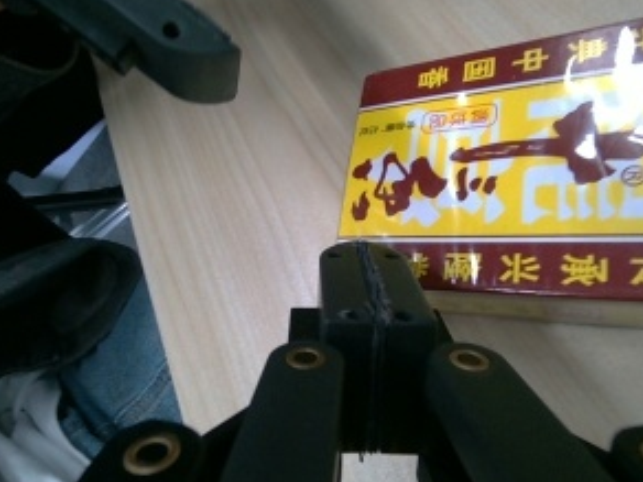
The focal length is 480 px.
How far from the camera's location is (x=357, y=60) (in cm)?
16.6

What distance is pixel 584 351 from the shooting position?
104 millimetres

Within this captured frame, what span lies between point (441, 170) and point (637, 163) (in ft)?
0.12

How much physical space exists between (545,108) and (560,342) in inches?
2.01

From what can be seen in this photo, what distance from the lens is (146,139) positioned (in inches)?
8.42

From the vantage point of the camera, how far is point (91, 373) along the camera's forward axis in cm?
30.8

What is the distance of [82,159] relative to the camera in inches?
57.05

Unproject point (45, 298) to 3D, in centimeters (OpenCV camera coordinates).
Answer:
(-19.1, 4.0, 32.5)

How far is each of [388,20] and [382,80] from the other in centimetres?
5.3

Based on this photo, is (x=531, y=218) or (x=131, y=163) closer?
(x=531, y=218)

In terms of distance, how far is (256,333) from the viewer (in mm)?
147

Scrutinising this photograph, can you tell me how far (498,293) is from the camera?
0.306 feet

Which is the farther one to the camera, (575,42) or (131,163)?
(131,163)

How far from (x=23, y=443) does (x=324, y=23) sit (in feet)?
0.91

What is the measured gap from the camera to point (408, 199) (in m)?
0.11

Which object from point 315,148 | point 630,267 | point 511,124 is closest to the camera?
point 630,267

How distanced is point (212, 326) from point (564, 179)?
11.3 centimetres

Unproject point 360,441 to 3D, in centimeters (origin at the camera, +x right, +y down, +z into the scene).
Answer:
(0.6, 3.1, 7.4)

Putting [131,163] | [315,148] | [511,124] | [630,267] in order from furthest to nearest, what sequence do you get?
1. [131,163]
2. [315,148]
3. [511,124]
4. [630,267]

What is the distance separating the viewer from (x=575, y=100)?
0.324 feet

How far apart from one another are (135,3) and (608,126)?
9.2 centimetres

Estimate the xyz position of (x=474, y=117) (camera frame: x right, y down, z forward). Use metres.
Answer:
(0.034, -0.028, 0.109)

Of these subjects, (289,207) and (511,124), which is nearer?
(511,124)
